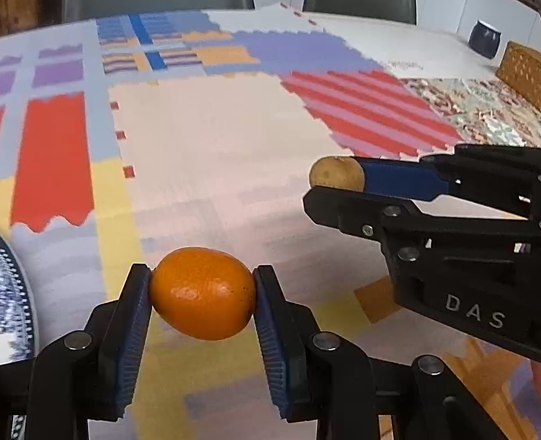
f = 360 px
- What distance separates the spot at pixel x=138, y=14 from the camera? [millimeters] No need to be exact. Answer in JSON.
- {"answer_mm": 493}
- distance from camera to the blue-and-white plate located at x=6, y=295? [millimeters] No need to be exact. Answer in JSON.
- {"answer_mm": 148}
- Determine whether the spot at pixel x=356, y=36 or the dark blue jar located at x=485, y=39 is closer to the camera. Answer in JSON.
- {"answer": "spot at pixel x=356, y=36"}
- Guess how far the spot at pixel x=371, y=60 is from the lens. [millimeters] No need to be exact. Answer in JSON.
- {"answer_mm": 494}
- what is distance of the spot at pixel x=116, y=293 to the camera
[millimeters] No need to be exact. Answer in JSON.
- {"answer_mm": 179}
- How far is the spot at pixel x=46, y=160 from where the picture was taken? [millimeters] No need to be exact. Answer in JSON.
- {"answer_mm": 234}
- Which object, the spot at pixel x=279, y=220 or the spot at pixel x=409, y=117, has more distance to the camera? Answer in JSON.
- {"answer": "spot at pixel x=409, y=117"}
